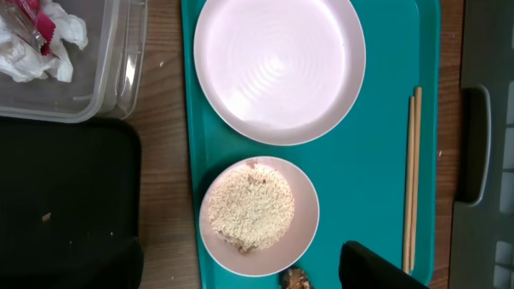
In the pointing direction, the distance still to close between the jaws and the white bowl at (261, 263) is 14 cm.
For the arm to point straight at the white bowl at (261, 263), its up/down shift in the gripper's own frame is 16 cm down.
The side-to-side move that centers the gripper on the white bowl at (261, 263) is 2 cm to the right.
